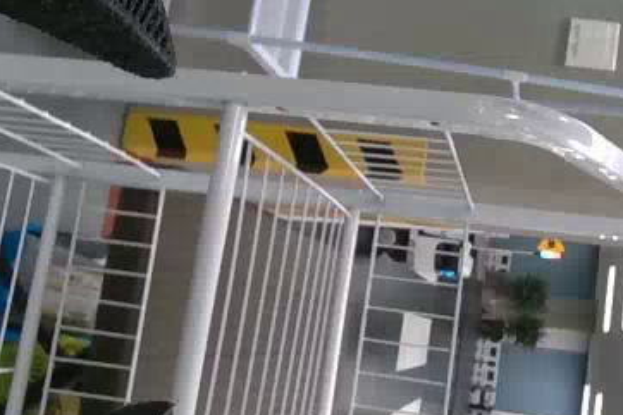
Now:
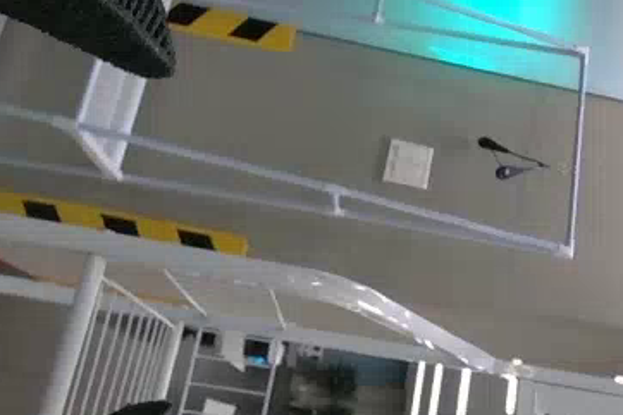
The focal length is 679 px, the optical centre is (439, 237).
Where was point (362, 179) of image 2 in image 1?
[542, 65]
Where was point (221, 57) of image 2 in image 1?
out of view
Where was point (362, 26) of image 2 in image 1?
out of view
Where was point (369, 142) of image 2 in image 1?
[546, 25]
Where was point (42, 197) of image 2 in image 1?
hidden
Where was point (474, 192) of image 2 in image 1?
out of view
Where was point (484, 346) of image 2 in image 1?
out of view
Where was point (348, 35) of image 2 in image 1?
out of view
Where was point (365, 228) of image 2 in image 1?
hidden
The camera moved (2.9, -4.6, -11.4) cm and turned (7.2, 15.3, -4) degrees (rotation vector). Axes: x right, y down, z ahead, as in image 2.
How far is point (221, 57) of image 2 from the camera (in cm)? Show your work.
In image 1: out of view, so can't triangulate
Depth by eye ≈ 183.0 cm
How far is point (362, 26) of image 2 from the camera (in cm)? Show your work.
In image 1: out of view, so can't triangulate
Depth by eye ≈ 191.3 cm
